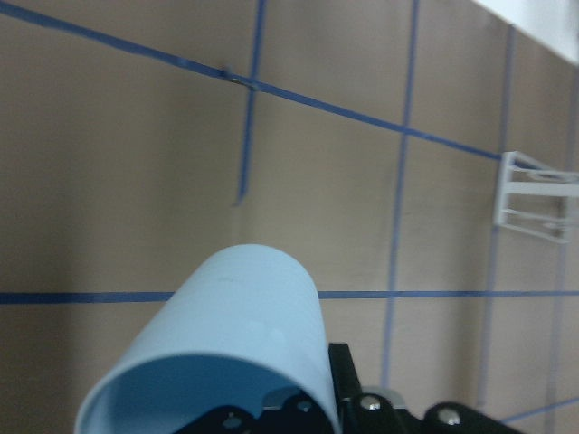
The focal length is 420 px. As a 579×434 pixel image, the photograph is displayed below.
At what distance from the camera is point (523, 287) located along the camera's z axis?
765 mm

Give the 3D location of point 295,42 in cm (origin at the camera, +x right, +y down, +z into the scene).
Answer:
(0.4, -20.4, 48.3)

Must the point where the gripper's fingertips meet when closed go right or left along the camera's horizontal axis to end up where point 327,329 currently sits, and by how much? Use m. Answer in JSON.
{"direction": "right", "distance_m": 0.034}

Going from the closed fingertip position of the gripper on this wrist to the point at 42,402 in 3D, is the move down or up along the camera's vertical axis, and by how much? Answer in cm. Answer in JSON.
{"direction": "down", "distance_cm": 11.1}

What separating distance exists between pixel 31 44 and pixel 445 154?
53.3cm

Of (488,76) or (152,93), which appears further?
(488,76)

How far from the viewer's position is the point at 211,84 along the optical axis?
0.437 metres

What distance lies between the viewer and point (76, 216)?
38.3 centimetres

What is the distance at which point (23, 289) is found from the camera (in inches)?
14.43

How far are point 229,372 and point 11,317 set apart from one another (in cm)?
29.0

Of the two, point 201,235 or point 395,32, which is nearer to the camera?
point 201,235

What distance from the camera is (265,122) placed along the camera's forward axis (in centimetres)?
47.3

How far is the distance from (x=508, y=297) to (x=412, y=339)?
246 mm

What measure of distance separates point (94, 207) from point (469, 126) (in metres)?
0.549

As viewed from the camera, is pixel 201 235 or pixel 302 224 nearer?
pixel 201 235

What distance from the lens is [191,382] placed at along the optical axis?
0.169 meters

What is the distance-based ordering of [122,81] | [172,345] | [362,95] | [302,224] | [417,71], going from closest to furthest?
[172,345]
[122,81]
[302,224]
[362,95]
[417,71]

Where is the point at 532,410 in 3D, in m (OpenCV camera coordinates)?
(0.470, 0.376, 0.816)

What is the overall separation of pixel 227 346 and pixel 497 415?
81.5 centimetres

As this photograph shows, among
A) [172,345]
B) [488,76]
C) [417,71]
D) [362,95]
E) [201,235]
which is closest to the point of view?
[172,345]

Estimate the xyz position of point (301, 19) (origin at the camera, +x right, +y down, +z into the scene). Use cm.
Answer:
(1.1, -23.1, 48.5)

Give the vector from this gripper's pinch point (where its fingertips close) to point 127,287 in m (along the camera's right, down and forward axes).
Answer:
(-0.174, 0.010, 0.251)

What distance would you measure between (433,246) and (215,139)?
1.221ft

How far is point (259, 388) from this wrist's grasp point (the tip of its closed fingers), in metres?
0.028

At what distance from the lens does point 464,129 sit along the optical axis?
64.9 cm

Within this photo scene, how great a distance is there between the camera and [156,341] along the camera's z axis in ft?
0.405

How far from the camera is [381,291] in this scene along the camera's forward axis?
0.586 metres
